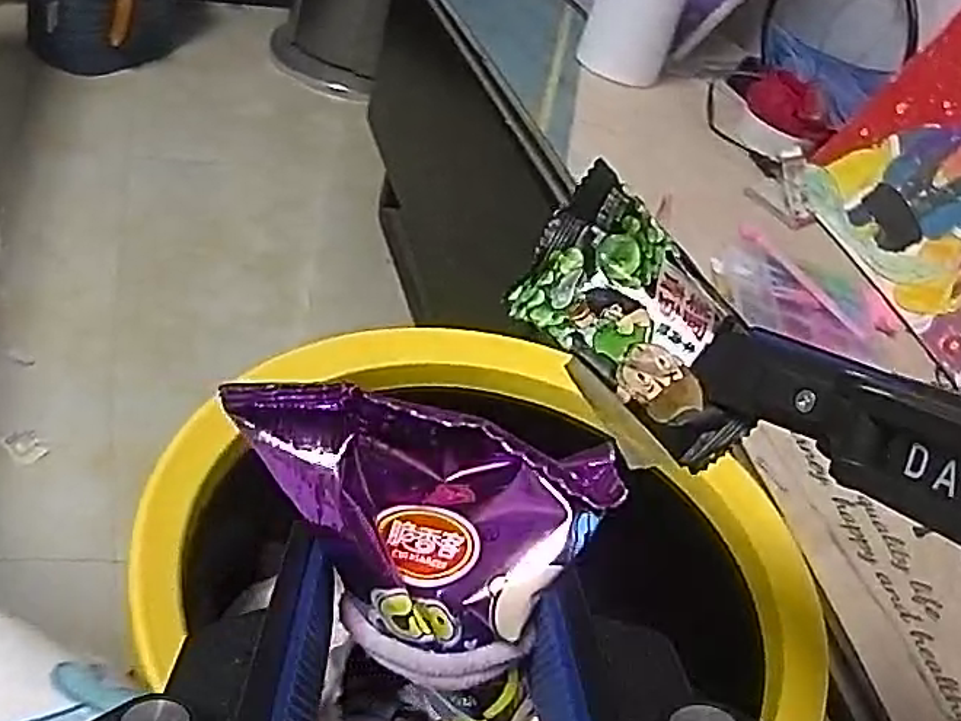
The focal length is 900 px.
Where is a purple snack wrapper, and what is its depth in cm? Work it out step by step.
Pixel: (447, 517)
Edge pixels: (373, 655), (431, 407)
Size in the image = √((431 - 373)² + (655 - 407)²) = 255 px
Real size ≈ 3.5 cm
Distance from the camera = focal length × real size / size in the image = 900 × 3.5 / 255 = 12.4 cm
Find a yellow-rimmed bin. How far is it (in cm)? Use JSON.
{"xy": [698, 557], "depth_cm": 38.8}
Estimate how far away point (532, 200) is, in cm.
80.6
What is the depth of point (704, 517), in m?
0.387
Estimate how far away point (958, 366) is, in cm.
64.7
